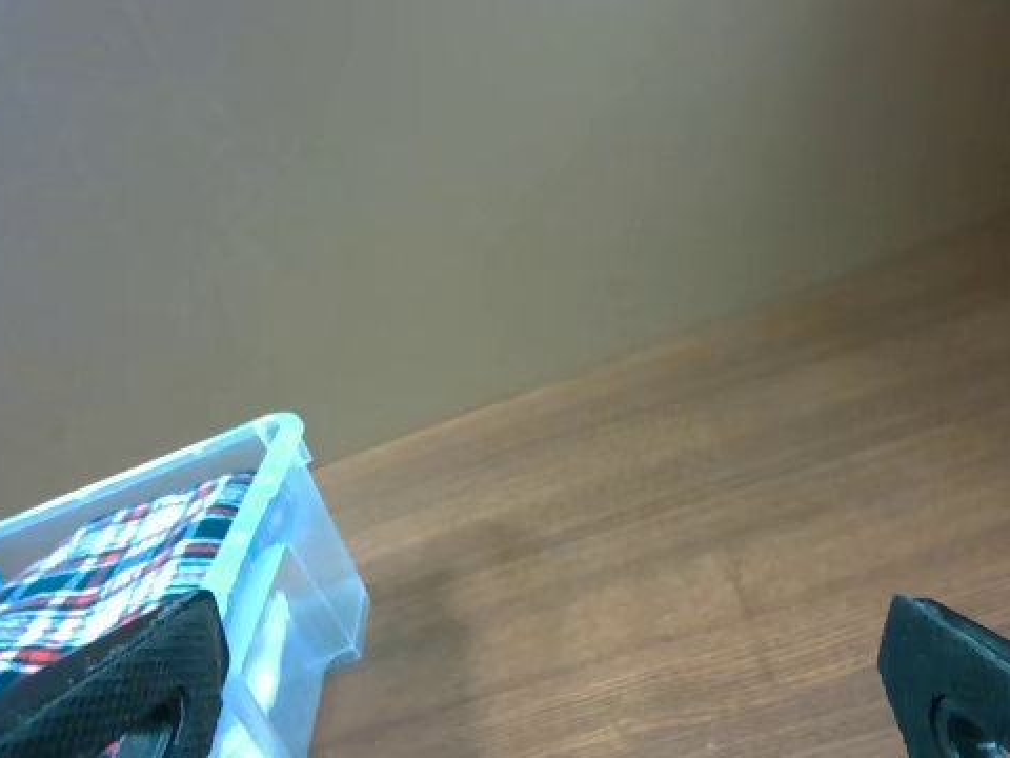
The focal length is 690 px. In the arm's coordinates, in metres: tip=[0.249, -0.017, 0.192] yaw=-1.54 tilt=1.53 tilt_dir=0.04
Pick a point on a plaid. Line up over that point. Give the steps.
Plaid: at (129, 565)
Spot straight below the gripper: below the picture
Error right in the picture: about -0.263 m
Error up in the picture: about 0.190 m
Picture right, in the arm's axes = (cos(yaw), sin(yaw)) = (cos(-1.54), sin(-1.54)) = (0.031, -1.000)
Picture up, in the arm's axes = (-sin(yaw), cos(yaw)) = (1.000, 0.031)
Move = error right * picture right + error up * picture up = -0.263 * (0.031, -1.000) + 0.190 * (1.000, 0.031) = (0.182, 0.269) m
New position = tip + move = (0.249, -0.017) + (0.182, 0.269) = (0.431, 0.252) m
Length of the move = sqrt(0.182^2 + 0.269^2) = 0.325 m
Lined up already (within 0.02 m)? 0.325 >= 0.02, so no
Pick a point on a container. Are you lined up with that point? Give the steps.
Container: at (285, 580)
Spot straight below the gripper: below the picture
Error right in the picture: about -0.197 m
Error up in the picture: about 0.194 m
Picture right, in the arm's axes = (cos(yaw), sin(yaw)) = (cos(-1.54), sin(-1.54)) = (0.031, -1.000)
Picture up, in the arm's axes = (-sin(yaw), cos(yaw)) = (1.000, 0.031)
Move = error right * picture right + error up * picture up = -0.197 * (0.031, -1.000) + 0.194 * (1.000, 0.031) = (0.188, 0.203) m
New position = tip + move = (0.249, -0.017) + (0.188, 0.203) = (0.437, 0.186) m
Length of the move = sqrt(0.188^2 + 0.203^2) = 0.277 m
Lined up (within 0.02 m)? 0.277 >= 0.02, so no
